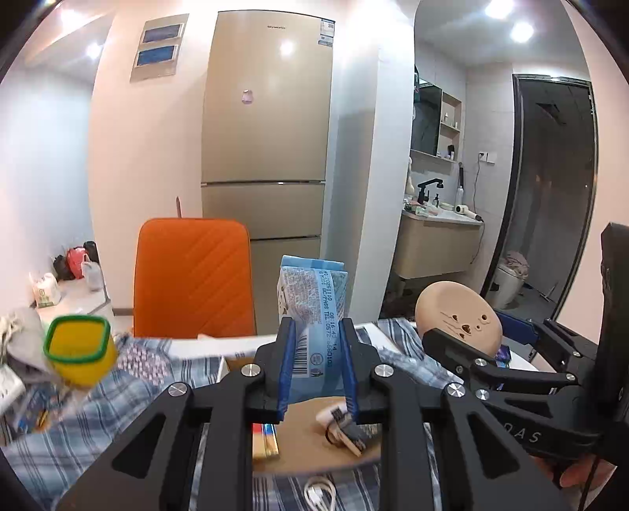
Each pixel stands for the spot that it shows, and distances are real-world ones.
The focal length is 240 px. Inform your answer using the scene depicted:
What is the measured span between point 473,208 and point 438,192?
1.171ft

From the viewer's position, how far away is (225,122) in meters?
0.76

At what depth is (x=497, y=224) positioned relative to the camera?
1.46 metres

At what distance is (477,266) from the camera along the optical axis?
1683 millimetres

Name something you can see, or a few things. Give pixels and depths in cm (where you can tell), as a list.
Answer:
- light blue soft pack [312, 310]: 12.2 cm
- blue plaid cloth [98, 424]

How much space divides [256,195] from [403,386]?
93.7cm

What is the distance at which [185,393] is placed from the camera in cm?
6.2

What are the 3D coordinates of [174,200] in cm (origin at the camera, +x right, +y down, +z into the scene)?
(-83.2, -36.9, 124.4)

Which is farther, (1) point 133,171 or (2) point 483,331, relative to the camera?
(1) point 133,171

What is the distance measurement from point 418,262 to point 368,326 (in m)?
1.07

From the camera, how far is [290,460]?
224 mm

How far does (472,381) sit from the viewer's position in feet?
0.31

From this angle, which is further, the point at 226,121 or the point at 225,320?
the point at 226,121

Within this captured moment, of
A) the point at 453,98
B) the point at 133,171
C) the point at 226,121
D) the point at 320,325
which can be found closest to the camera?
the point at 320,325

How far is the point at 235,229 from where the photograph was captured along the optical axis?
1.828ft

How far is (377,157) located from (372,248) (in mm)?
483

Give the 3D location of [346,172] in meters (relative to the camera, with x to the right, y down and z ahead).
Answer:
(0.190, -0.522, 1.328)

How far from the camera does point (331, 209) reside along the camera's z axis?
1559 millimetres
